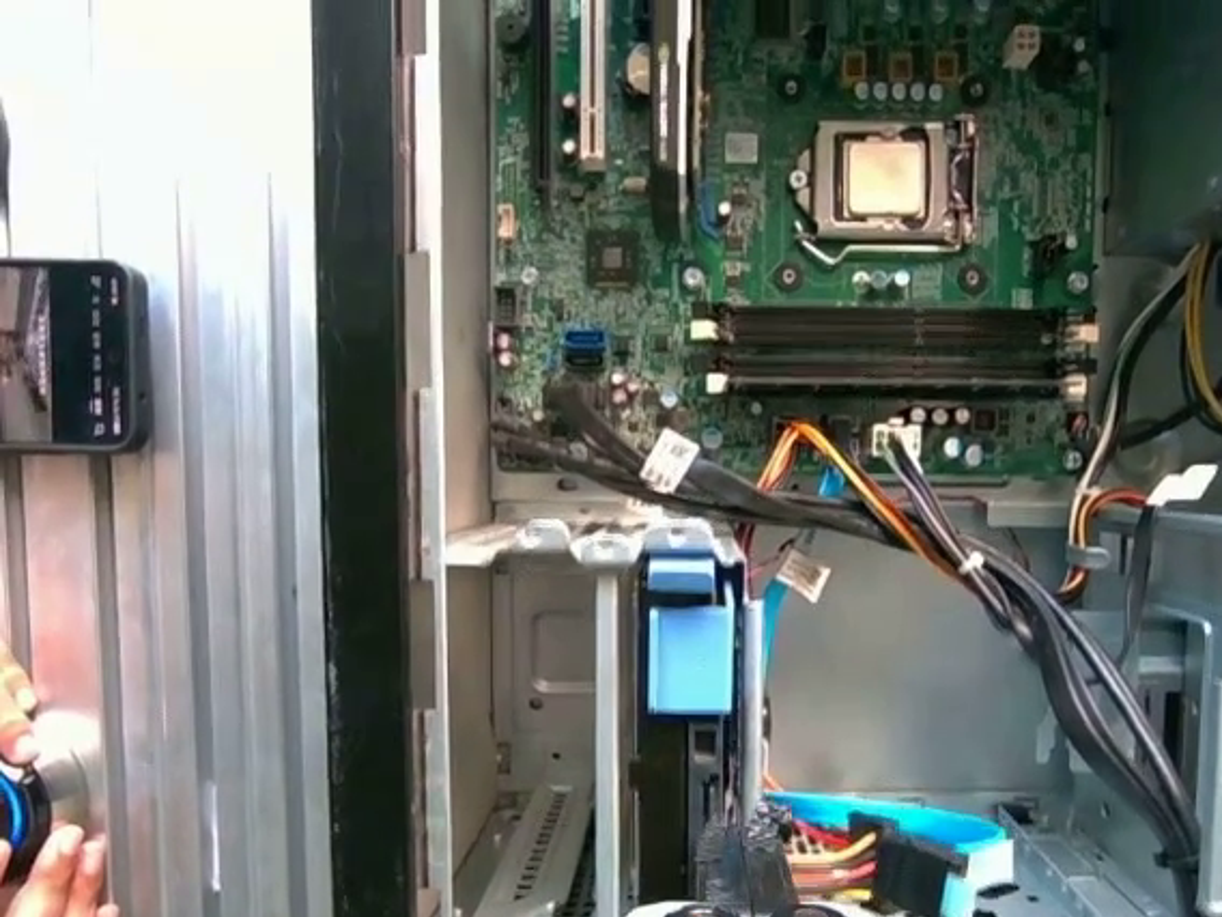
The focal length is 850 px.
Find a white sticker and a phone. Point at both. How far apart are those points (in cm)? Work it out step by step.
White sticker: pixel (672, 457), depth ≈ 28.0 cm
Phone: pixel (74, 317), depth ≈ 34.9 cm
Offset in the image plane ≈ 25.8 cm
Depth offset = 34.9 - 28.0 = 6.9 cm
Straight-line distance = sqrt(offset in the image plane^2 + depth offset^2) = sqrt(25.8^2 + 6.9^2) = 26.7 cm
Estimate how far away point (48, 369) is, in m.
0.351
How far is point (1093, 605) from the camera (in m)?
0.339
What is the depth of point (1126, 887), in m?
0.313
